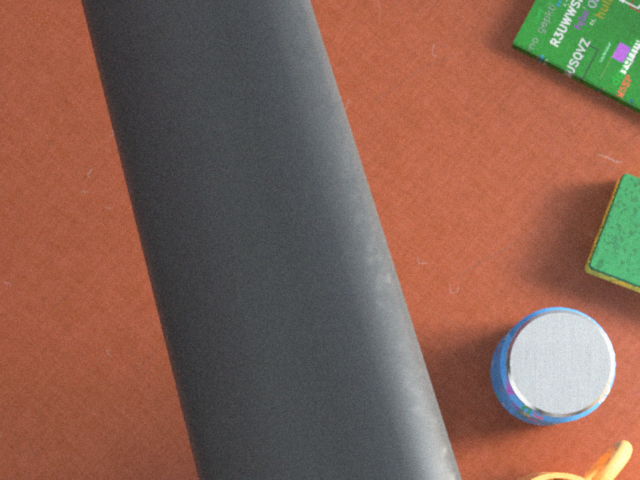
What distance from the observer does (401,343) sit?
57.3 cm

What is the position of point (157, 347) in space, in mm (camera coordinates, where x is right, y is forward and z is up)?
(-106, 1365, -70)

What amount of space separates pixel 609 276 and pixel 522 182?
8.7cm

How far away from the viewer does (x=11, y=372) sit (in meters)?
1.366

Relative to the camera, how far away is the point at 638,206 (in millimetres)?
1337

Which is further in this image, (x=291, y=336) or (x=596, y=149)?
(x=596, y=149)

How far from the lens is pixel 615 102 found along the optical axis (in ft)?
4.511

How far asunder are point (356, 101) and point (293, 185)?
0.797m

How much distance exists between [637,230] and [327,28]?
0.803 ft

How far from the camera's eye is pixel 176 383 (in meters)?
0.594

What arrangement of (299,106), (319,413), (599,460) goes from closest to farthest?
1. (319,413)
2. (299,106)
3. (599,460)

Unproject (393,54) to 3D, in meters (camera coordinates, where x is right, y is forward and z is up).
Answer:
(0.049, 1.382, 0.123)

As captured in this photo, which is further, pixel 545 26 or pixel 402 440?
pixel 545 26

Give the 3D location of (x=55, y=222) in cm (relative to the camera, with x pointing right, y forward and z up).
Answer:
(-17.5, 137.6, 1.2)

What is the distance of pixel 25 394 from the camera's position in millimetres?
1364

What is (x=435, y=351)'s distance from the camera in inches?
53.56

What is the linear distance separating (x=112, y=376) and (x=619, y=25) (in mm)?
404

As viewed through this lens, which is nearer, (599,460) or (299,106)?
(299,106)

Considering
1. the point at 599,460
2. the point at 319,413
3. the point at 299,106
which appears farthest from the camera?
the point at 599,460

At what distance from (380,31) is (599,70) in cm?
14.7

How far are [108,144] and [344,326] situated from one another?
2.736 feet

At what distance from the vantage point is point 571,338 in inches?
48.57

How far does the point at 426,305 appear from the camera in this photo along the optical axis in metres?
1.364
